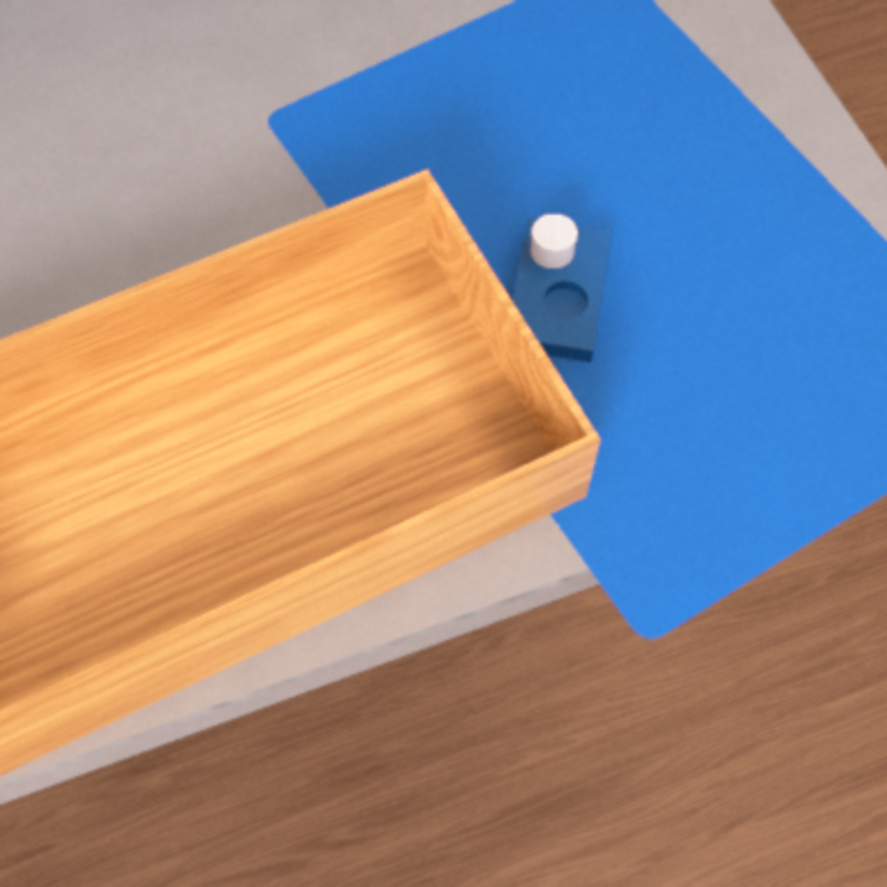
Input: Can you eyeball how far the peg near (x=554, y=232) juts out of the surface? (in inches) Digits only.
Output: 0.7
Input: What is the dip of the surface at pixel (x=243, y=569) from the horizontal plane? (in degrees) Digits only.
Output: 0
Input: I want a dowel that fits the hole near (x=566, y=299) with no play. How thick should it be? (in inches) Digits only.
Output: 1.1
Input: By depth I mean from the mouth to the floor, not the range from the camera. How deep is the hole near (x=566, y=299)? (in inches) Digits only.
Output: 0.3
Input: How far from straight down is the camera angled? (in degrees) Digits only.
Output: 27
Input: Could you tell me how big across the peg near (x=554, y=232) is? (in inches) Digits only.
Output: 1.1
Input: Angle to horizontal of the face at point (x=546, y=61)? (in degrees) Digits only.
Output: 0
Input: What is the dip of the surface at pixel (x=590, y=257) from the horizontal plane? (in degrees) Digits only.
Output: 0
